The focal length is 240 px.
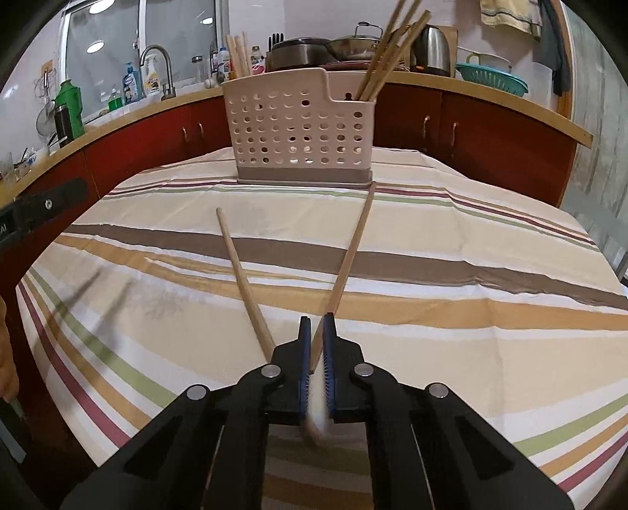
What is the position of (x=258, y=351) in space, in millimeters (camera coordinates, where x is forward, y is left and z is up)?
(128, 32, -49)

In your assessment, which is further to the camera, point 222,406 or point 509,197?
point 509,197

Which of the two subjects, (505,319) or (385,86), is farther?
(385,86)

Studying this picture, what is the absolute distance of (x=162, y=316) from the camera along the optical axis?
0.145 m

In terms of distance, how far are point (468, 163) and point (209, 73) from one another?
4.607 ft

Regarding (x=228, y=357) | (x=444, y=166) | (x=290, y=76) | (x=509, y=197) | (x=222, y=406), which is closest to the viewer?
(x=222, y=406)

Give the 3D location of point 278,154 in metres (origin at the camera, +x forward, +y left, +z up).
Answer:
(0.272, 0.045, 0.136)

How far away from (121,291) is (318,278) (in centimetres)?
17.8

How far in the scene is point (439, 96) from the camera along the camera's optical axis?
1.454ft

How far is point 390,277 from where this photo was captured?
0.165 metres

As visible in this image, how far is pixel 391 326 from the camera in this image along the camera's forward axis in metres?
0.135

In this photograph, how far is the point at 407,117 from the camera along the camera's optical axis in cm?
54.5

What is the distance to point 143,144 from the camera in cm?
58.1

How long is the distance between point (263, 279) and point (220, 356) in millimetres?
65

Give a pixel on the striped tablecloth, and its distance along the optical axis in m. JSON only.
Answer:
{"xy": [451, 251], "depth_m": 0.181}

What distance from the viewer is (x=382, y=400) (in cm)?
6.4

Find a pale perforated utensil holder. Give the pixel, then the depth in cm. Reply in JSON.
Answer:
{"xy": [298, 130], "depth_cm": 24.4}

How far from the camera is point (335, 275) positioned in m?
0.169

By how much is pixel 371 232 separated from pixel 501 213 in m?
0.196
